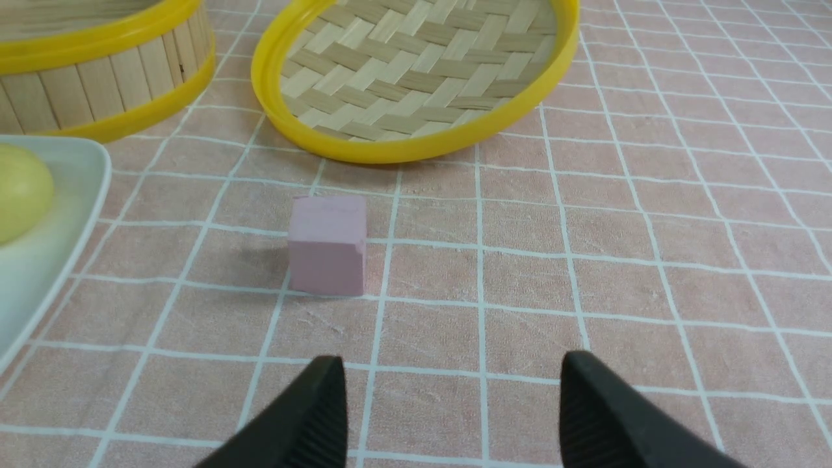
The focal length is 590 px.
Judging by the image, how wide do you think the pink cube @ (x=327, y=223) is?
approximately 3.5 cm
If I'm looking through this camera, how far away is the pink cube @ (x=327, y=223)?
approximately 27.2 cm
